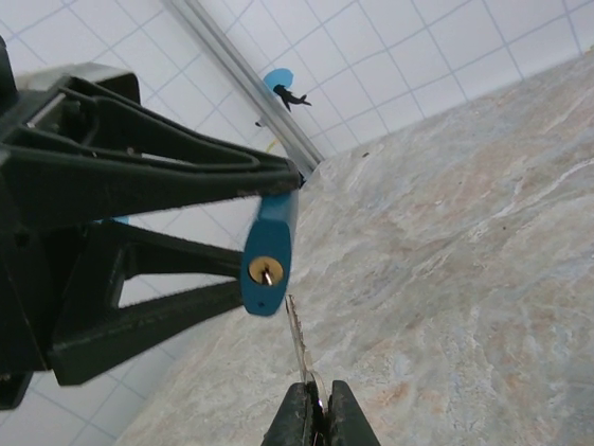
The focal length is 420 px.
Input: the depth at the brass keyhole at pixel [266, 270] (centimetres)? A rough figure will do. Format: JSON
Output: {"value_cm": 13}
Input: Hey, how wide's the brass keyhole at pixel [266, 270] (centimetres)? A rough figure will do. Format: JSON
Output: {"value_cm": 1}
